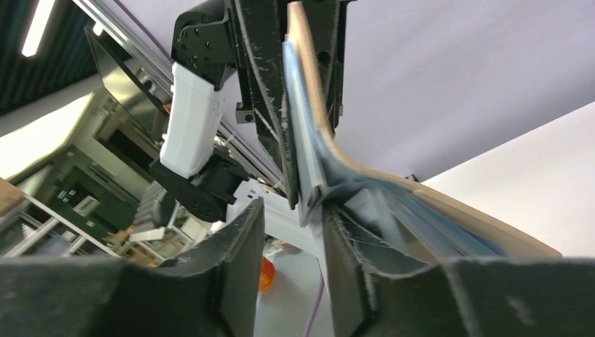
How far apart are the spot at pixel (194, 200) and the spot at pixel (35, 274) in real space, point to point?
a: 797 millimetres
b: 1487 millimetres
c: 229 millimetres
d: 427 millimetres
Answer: d: 427 millimetres
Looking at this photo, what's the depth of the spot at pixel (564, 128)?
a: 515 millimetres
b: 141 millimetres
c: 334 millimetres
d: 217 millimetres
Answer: a: 515 millimetres
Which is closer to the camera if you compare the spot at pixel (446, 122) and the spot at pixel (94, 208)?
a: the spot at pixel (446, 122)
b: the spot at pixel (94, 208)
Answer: a: the spot at pixel (446, 122)
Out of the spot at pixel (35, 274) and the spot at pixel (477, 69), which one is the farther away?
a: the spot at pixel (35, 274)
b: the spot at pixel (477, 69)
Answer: b: the spot at pixel (477, 69)
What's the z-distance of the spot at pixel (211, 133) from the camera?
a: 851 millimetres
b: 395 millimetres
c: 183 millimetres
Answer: b: 395 millimetres
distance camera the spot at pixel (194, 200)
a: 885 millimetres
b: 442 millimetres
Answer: b: 442 millimetres
